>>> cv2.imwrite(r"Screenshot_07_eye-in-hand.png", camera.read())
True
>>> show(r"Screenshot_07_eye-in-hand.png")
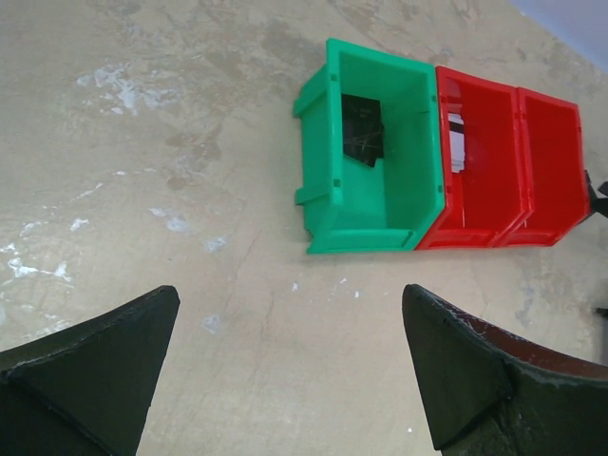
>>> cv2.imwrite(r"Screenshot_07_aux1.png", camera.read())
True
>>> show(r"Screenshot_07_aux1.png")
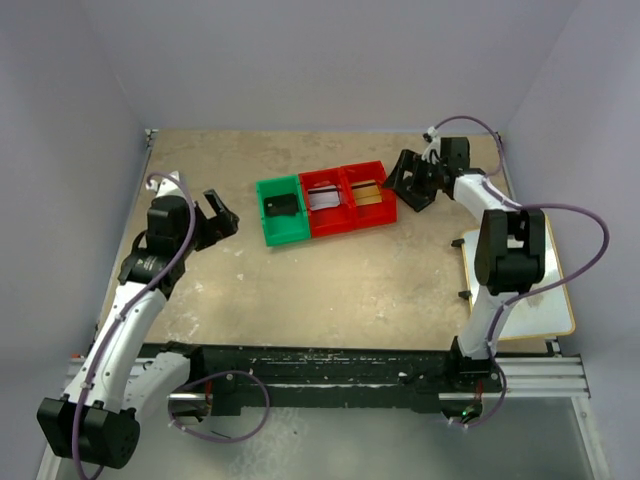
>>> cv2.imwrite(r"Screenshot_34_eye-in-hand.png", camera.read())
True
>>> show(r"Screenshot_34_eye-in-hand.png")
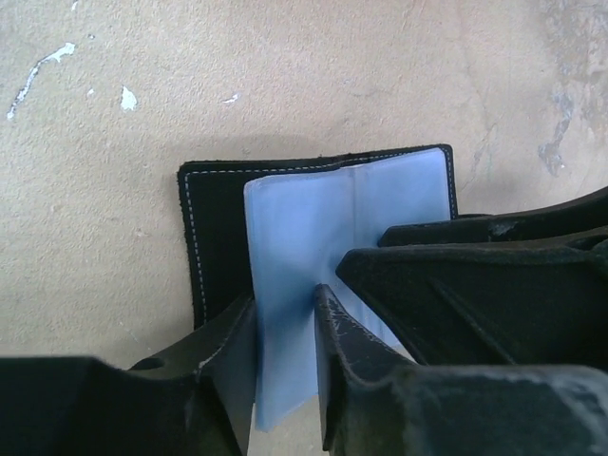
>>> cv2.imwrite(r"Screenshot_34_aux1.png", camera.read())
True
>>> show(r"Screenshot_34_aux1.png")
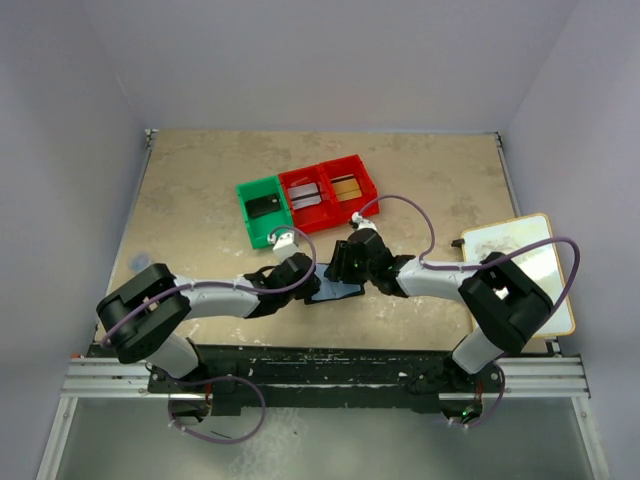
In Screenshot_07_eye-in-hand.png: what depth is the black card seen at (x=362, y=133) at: 15 inches or so.
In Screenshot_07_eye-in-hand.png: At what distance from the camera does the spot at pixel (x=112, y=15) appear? 12 inches from the camera.
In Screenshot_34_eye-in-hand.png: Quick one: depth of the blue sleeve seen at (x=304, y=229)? 6 inches, roughly.
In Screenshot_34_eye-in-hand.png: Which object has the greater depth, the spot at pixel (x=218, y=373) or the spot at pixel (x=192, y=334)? That would be the spot at pixel (x=192, y=334).
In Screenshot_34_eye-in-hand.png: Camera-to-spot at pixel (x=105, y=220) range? Around 5 inches.
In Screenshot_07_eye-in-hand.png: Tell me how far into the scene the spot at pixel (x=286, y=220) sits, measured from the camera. Somewhere near 14 inches.
